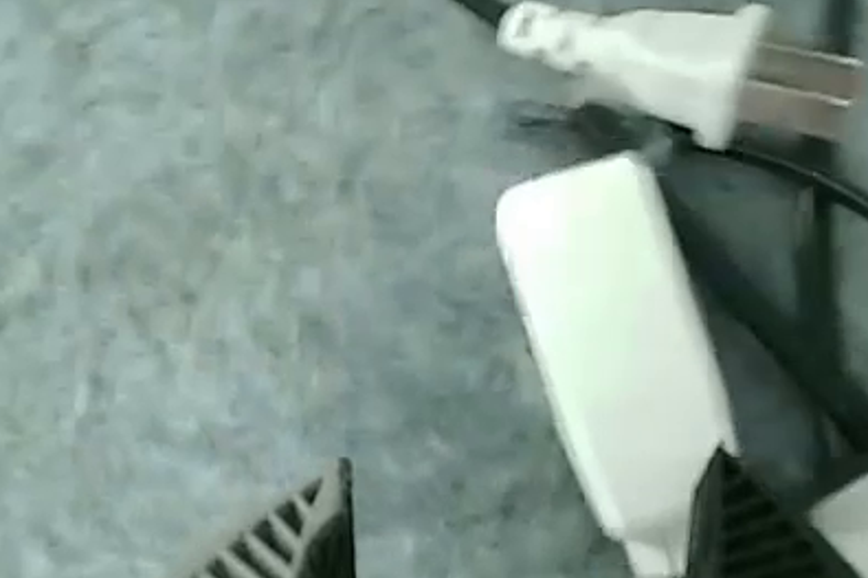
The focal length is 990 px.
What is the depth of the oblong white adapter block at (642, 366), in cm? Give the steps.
True size ~ 2.2 cm
Opposite edges: (548, 397), (713, 343)
Size in pixels = sqrt((713 - 548)**2 + (397 - 343)**2) = 174 px
Depth = focal length * true size / size in pixels = 990 * 2.2 / 174 = 12.5 cm
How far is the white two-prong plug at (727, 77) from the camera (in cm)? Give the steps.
True size ~ 4.3 cm
Opposite edges: (565, 74), (859, 80)
Size in pixels = sqrt((859 - 565)**2 + (80 - 74)**2) = 294 px
Depth = focal length * true size / size in pixels = 990 * 4.3 / 294 = 14.5 cm
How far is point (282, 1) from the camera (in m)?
0.167
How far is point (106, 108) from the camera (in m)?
0.167
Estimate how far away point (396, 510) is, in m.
0.153
